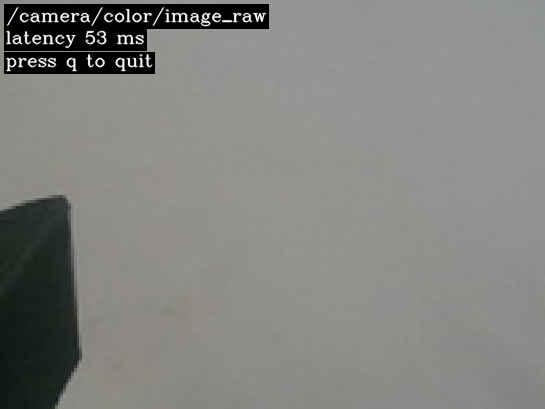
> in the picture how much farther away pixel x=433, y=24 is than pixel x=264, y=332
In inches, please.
4.6 inches
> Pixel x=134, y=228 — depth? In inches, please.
9.2 inches
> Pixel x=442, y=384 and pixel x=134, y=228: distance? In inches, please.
4.4 inches
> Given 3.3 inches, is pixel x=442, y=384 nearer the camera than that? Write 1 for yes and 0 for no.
0
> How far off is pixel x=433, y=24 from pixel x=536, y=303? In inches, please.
6.3 inches
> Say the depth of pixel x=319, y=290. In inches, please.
8.2 inches
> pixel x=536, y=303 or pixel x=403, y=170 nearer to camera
pixel x=536, y=303
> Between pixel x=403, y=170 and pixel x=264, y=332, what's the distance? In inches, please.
3.2 inches
